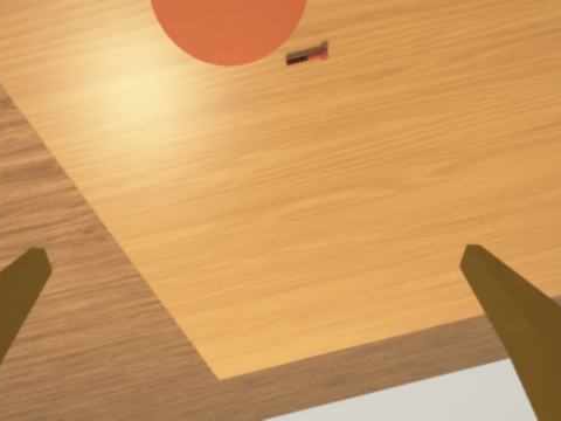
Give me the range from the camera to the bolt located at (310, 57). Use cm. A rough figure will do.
27
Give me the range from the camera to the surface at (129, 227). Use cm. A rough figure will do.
36
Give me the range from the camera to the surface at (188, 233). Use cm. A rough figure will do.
39
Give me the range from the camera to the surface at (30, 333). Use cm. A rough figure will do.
202
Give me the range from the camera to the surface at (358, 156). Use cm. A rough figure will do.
36
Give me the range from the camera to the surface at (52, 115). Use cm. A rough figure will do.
27
